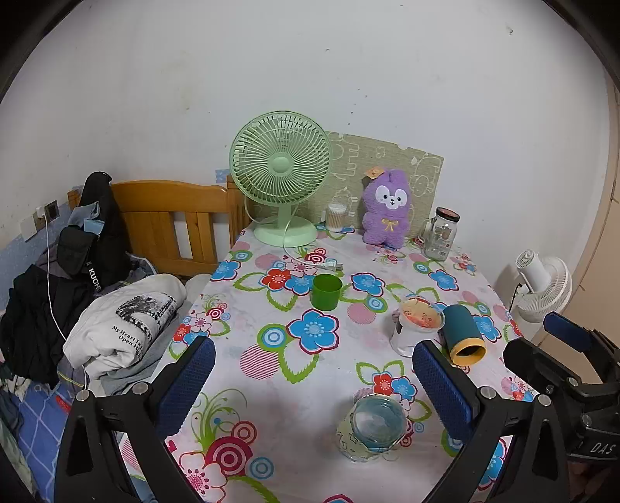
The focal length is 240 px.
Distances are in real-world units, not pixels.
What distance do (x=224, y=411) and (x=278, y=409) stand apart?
0.07m

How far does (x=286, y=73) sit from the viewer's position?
1.593 feet

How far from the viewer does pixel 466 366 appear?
320 mm

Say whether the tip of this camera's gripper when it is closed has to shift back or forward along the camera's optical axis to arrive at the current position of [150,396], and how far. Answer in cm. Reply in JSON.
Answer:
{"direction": "back", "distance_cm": 7.1}

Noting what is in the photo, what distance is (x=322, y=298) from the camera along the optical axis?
40.1cm

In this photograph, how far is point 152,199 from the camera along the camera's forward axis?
660 millimetres

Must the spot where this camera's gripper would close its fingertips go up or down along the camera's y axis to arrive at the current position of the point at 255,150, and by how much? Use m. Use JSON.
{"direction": "up", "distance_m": 0.277}

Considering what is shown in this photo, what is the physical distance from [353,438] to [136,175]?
0.97 m

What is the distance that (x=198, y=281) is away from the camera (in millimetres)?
697

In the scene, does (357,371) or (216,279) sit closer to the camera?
(357,371)

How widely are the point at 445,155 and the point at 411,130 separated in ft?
0.43

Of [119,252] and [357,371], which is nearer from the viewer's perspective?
[357,371]

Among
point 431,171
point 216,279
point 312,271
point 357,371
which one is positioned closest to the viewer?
point 357,371

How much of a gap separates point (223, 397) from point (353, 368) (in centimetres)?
18.5

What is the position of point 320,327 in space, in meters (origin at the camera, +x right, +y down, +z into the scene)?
(0.013, 0.094, 0.383)

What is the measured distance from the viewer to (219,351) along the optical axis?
0.32 meters

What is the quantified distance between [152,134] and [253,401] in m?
0.84

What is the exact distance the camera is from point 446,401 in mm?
72

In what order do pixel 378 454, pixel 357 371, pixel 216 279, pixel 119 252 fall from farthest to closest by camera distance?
pixel 119 252 → pixel 216 279 → pixel 357 371 → pixel 378 454

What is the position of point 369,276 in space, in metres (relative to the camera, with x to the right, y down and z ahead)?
(0.128, 0.015, 0.518)

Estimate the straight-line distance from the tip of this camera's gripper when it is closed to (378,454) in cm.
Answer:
21.4

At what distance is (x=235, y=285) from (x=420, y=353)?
1.322 ft

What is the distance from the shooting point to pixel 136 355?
0.36 m

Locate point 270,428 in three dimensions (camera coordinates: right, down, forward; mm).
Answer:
(-50, 187, 234)

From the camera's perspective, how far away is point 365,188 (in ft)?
2.06

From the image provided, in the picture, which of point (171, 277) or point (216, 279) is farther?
point (171, 277)

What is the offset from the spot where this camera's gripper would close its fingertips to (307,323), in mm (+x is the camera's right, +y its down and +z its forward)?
(-8, 53, 257)
